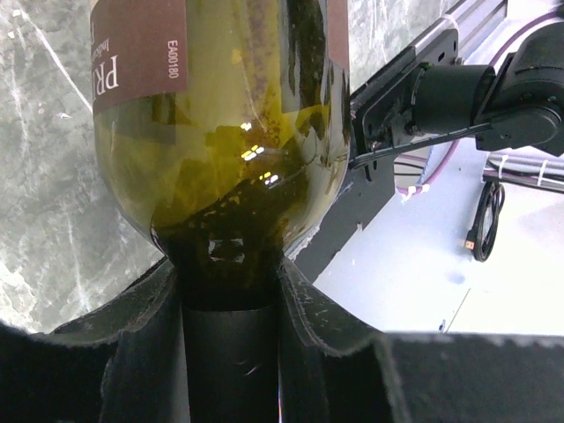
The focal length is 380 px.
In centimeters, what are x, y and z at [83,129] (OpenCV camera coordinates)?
(-8.7, -3.6, 15.9)

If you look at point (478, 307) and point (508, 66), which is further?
point (478, 307)

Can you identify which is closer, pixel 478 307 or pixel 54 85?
pixel 54 85

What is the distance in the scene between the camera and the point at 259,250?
10.2 cm

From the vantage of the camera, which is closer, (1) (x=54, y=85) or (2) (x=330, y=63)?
(2) (x=330, y=63)

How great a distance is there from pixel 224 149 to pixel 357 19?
25.8cm

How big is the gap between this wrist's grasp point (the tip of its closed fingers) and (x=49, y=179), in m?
0.086

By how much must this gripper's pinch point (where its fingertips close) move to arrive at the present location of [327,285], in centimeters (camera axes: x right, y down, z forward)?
(5.9, 4.9, 19.9)

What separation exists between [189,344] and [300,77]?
0.074 m

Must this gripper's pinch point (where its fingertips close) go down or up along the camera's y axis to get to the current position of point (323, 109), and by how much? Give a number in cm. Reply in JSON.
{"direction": "up", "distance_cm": 4.3}

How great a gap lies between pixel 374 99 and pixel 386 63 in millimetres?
40

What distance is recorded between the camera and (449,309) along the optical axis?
28.61 inches

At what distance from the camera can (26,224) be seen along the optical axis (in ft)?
0.491

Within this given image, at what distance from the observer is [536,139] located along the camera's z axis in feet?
0.983

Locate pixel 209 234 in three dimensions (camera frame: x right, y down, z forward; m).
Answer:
(-0.018, 0.006, 0.092)

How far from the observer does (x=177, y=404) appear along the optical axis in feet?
0.331

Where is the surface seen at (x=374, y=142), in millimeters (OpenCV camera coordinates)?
(80, -60, 337)

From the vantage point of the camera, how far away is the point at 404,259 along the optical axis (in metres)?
0.486

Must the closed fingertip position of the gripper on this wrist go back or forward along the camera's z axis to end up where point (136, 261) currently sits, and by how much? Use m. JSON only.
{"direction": "forward", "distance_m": 0.046}

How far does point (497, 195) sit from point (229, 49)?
0.765 meters

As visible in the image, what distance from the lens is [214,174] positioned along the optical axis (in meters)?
0.085

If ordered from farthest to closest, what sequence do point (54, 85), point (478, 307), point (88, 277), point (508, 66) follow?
point (478, 307), point (508, 66), point (88, 277), point (54, 85)

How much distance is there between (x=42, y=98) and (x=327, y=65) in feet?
0.387

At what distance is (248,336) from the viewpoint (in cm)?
9.8

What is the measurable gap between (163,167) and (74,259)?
0.113 metres

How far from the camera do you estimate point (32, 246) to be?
0.153m

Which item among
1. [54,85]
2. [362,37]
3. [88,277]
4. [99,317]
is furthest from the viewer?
[362,37]
